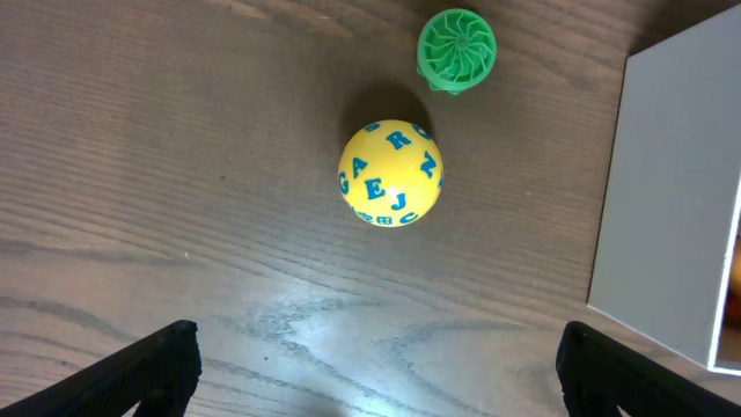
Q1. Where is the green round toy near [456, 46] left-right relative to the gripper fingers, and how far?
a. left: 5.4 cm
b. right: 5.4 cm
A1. b.

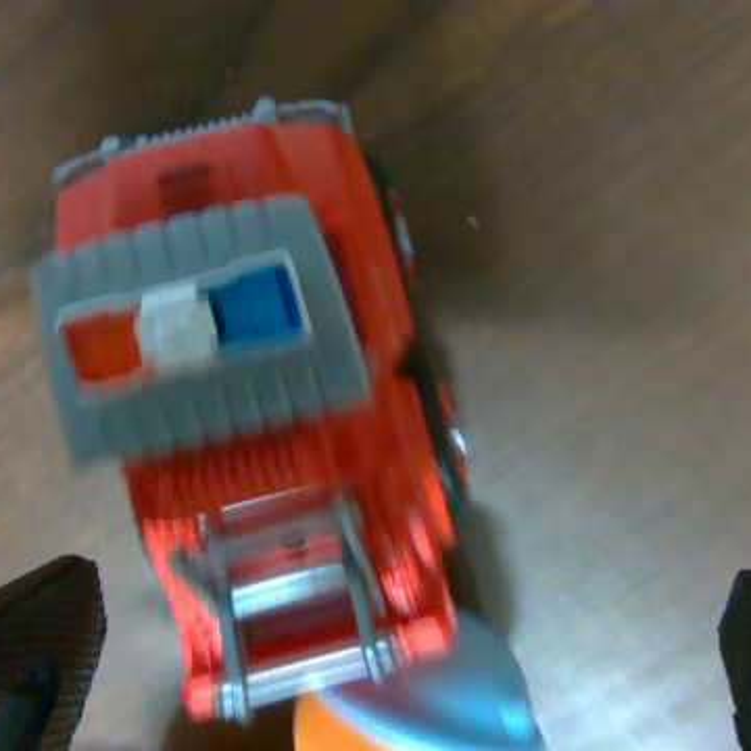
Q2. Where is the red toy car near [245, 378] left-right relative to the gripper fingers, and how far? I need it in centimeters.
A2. left: 2.0 cm

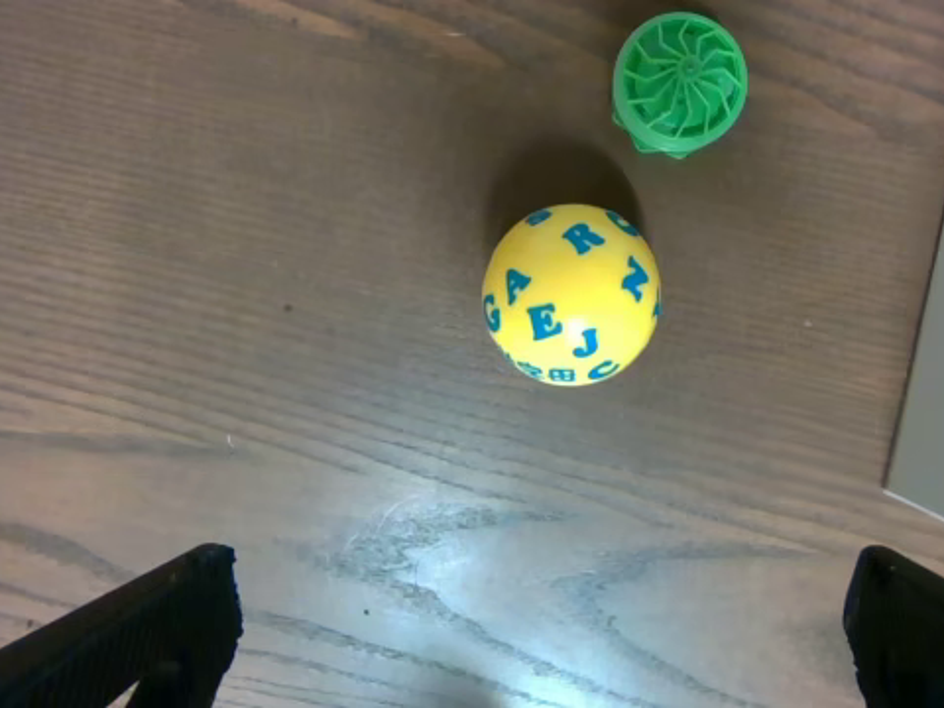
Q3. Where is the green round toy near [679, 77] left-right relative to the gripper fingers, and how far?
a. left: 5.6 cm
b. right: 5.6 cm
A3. b.

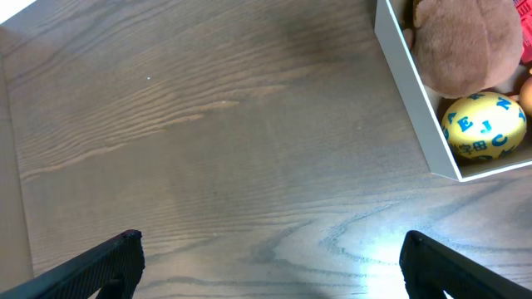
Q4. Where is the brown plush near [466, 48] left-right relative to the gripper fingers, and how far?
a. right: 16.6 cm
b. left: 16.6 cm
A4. a.

